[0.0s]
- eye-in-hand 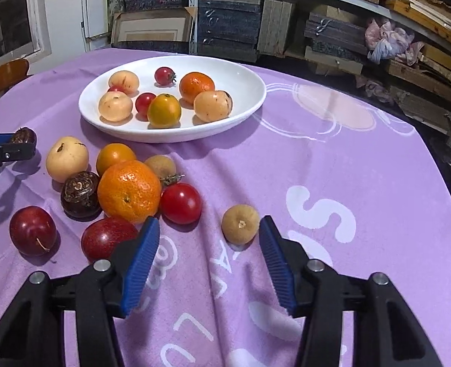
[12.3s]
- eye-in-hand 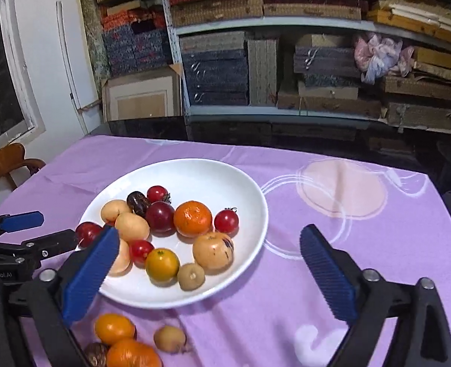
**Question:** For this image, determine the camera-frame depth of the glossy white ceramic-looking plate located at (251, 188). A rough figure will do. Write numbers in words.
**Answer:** thirty-one centimetres

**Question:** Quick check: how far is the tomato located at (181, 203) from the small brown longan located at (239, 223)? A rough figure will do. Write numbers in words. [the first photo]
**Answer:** four centimetres

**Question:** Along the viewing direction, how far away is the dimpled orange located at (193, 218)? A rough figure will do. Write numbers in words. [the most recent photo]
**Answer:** twenty-six centimetres

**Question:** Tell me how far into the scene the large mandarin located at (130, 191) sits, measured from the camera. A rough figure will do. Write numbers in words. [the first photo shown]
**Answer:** fourteen centimetres

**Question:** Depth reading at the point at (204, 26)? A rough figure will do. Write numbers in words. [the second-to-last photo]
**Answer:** one hundred eighteen centimetres

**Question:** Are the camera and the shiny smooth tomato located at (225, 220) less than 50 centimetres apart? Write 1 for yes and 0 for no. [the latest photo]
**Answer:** 1

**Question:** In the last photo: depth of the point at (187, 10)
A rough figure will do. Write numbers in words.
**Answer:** one hundred centimetres

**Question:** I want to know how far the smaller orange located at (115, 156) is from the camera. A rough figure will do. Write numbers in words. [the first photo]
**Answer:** seventeen centimetres

